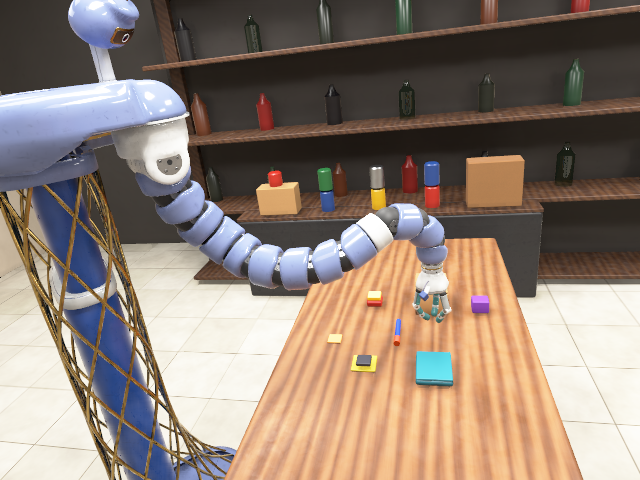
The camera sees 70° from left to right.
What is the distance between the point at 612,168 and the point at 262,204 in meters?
2.46

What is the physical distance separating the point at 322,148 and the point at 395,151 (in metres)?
0.56

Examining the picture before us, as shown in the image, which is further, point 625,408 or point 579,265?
point 579,265

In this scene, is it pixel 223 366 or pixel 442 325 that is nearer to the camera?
pixel 442 325

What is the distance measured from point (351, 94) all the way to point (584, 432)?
2.50m

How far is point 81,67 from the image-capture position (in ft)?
13.86

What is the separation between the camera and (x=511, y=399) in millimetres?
1269

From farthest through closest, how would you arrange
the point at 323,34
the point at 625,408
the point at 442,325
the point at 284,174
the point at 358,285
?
the point at 284,174 > the point at 323,34 > the point at 625,408 > the point at 358,285 > the point at 442,325

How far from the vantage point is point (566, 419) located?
2.10m

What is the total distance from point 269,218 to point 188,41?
1.41 meters

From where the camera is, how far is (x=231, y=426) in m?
2.29

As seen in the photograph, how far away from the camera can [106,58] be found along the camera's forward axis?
111.6 centimetres

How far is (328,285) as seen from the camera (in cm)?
200.3

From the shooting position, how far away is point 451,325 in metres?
1.62

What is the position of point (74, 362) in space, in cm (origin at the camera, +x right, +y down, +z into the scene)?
(-77.1, 38.5, 142.1)

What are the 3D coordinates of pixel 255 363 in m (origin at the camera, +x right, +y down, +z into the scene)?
(-0.391, 0.749, 2.747)

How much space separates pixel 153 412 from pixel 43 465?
4.408 feet

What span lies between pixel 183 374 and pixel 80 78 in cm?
314.4

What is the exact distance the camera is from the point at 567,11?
9.307ft

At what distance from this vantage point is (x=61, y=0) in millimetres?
4010

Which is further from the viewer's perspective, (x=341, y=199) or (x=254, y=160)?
(x=254, y=160)

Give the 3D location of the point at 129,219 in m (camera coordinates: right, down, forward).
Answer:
(-2.017, -0.217, 4.795)

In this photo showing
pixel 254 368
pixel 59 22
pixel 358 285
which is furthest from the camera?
pixel 59 22
